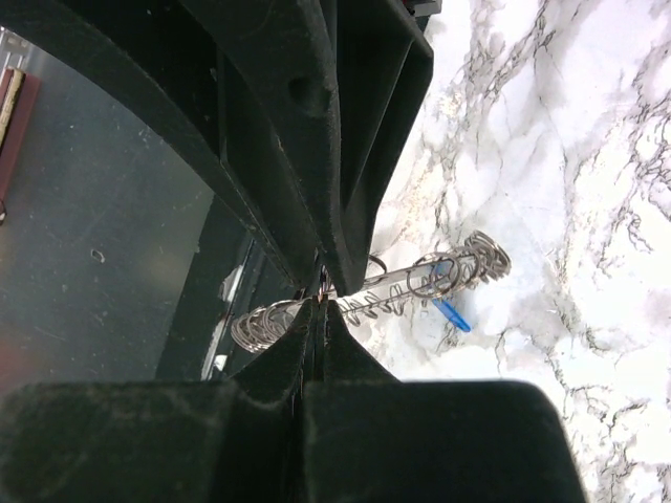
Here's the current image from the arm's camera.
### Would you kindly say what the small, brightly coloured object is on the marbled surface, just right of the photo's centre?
A thin blue strip

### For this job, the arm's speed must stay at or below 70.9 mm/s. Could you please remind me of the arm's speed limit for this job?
The arm's speed limit for this job is 70.9 mm/s.

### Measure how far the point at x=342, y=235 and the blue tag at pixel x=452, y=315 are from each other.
~23.6 centimetres

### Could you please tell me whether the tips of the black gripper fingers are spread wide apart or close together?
The tips of the gripper fingers are close together.

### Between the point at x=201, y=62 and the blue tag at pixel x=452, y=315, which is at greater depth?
the blue tag at pixel x=452, y=315

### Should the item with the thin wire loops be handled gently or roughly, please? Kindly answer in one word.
Gently

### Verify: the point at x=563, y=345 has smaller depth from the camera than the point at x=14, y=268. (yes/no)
yes

